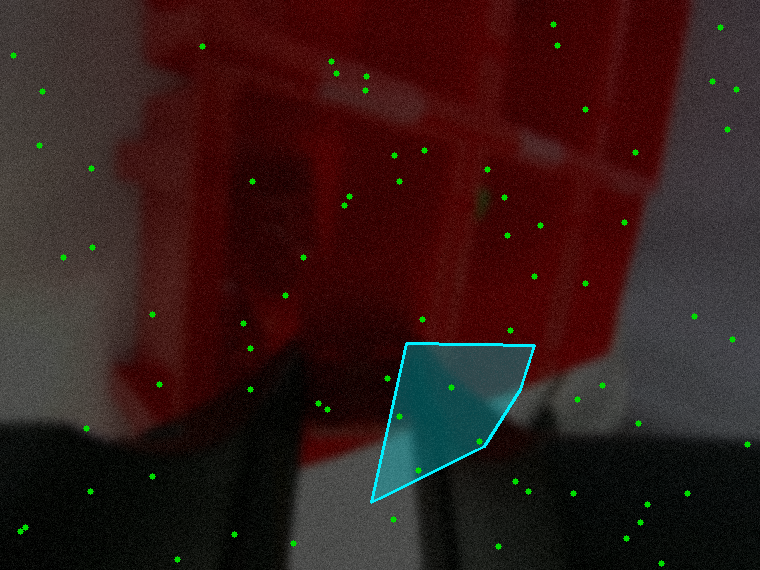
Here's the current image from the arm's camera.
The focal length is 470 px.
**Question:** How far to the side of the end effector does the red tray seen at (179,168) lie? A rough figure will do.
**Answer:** 5 cm left.

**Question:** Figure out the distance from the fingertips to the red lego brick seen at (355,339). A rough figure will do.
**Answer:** 2 cm.

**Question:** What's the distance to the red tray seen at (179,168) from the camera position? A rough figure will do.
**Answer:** 13 cm.

